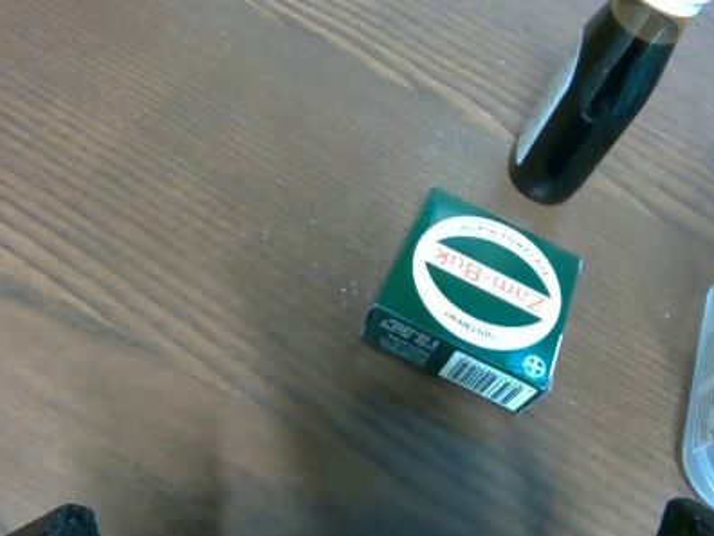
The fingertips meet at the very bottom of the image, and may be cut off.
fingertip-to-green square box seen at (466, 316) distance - 0.115m
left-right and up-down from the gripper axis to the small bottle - right 0.088m; up 0.055m
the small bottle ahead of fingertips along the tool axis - 0.164m
